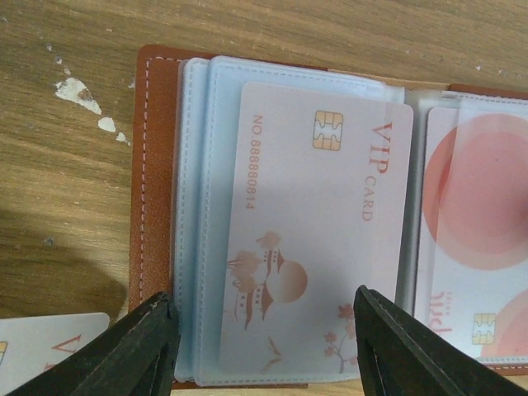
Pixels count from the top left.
- Give the 3D coordinates of the whitish VIP card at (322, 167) relative to the camera origin, in millimeters, with the axis convention x right, y down, z forward.
= 16, -9, 90
